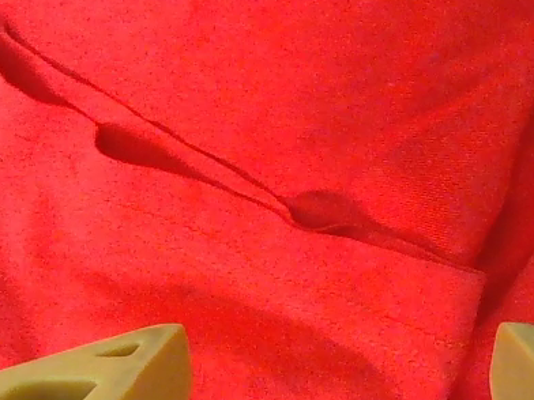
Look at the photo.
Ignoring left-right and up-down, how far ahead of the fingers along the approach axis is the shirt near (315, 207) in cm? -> 5.5 centimetres
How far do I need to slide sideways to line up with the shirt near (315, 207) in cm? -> 0.7 centimetres to the left
